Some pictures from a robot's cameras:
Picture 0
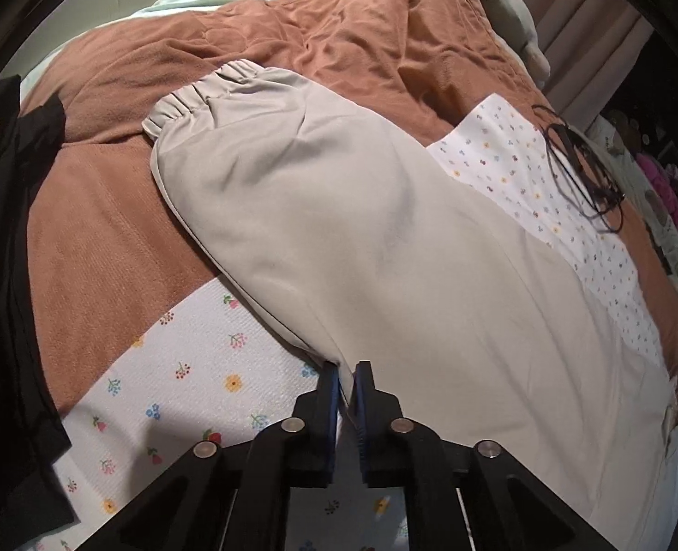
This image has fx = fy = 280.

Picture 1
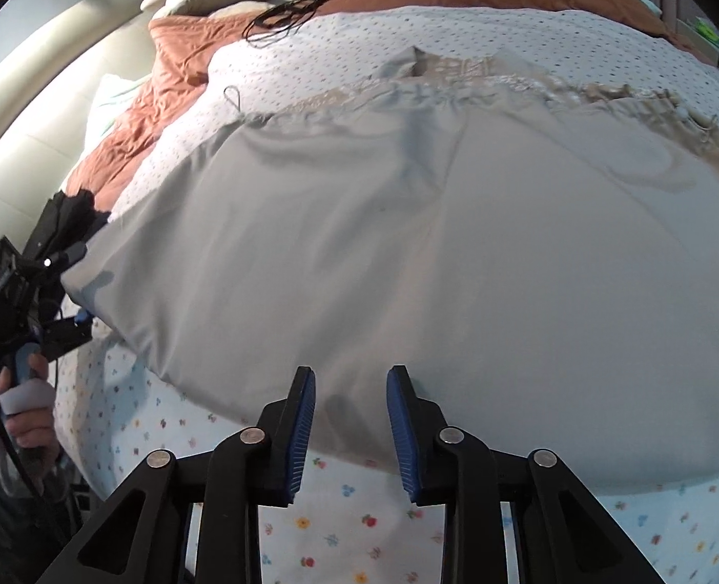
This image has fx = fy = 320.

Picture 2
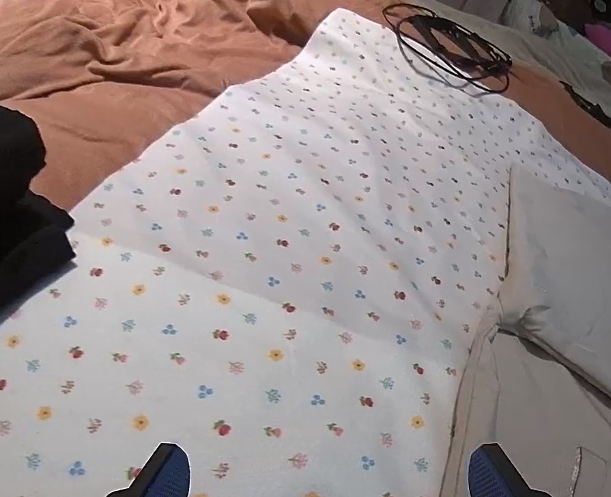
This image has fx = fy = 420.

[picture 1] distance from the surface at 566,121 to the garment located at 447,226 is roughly 7.1 inches
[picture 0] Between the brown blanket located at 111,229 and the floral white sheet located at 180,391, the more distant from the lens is the brown blanket.
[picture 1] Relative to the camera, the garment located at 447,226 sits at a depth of 7.2 inches.
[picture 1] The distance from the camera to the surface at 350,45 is 17.2 inches.
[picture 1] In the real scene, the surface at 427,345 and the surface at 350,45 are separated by 21.8 inches, point to point.
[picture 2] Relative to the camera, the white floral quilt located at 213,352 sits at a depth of 8.1 inches.
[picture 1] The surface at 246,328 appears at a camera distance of 7.4 inches.
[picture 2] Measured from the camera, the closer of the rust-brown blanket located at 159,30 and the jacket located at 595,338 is the jacket.
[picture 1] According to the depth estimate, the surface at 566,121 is 8.3 inches from the camera.
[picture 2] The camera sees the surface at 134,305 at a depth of 8.5 inches.
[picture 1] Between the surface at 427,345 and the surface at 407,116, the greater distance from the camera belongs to the surface at 407,116.
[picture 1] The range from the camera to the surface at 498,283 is 5.9 inches.
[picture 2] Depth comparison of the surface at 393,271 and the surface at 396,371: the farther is the surface at 393,271.
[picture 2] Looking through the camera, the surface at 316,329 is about 9.3 inches away.
